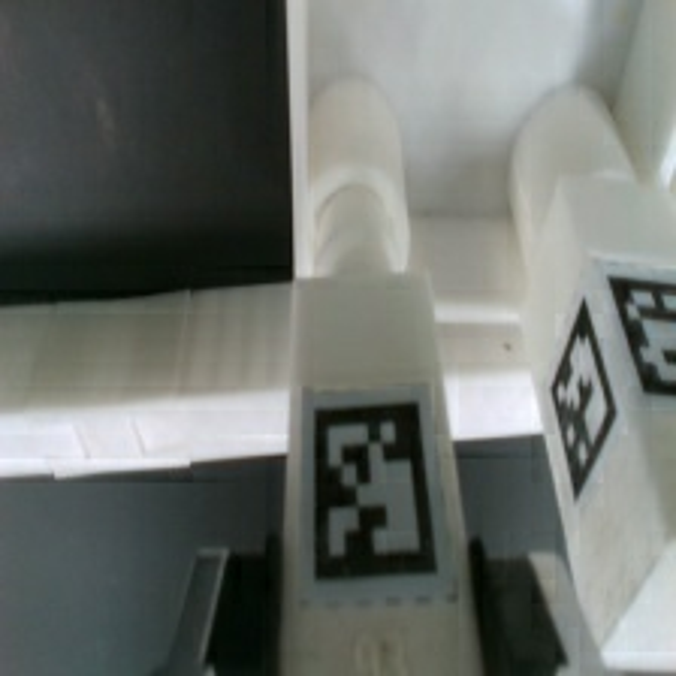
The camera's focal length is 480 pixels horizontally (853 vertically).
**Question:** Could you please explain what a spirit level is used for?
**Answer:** A spirit level is used to check whether a surface is perfectly horizontal or vertical.

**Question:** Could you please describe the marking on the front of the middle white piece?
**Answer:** It has a black-and-white tag with a blocky, pixel-like pattern.

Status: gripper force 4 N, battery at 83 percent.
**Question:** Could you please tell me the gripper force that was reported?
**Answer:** The reported gripper force is 4 N.

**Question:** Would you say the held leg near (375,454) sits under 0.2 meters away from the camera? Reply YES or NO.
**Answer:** YES

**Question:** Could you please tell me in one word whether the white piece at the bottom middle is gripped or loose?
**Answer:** Gripped

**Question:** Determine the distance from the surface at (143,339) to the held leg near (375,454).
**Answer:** Approximately 0.123 meters

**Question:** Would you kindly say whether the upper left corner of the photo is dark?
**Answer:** Yes, it is dark.

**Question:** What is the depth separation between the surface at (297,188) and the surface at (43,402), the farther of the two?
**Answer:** Approximately 0.029 meters

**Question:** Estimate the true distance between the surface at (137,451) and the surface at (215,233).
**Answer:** Approximately 0.051 meters

